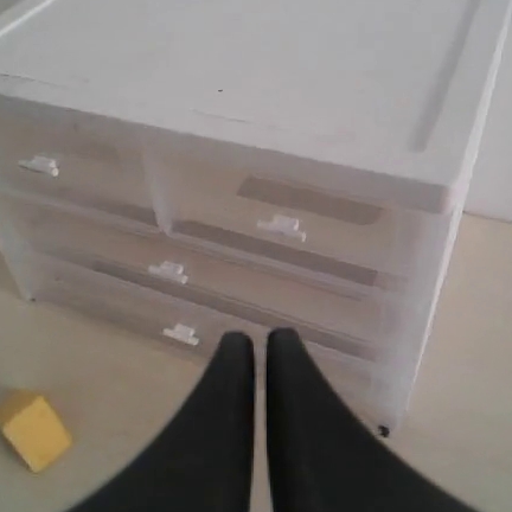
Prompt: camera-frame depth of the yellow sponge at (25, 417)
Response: approximately 0.410 metres

